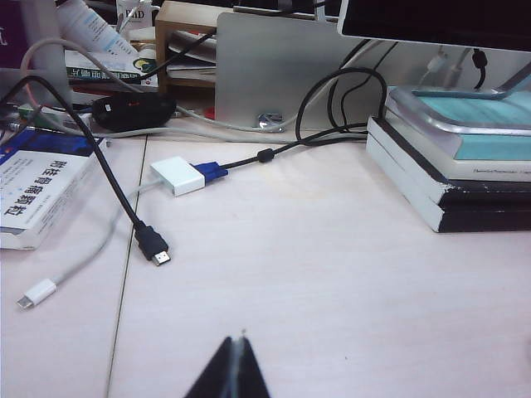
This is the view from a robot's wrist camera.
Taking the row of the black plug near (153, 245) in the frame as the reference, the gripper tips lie below it.
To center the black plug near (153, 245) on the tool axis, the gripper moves 9.8cm left and 11.9cm down.
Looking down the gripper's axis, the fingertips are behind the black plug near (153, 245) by 20.8cm.
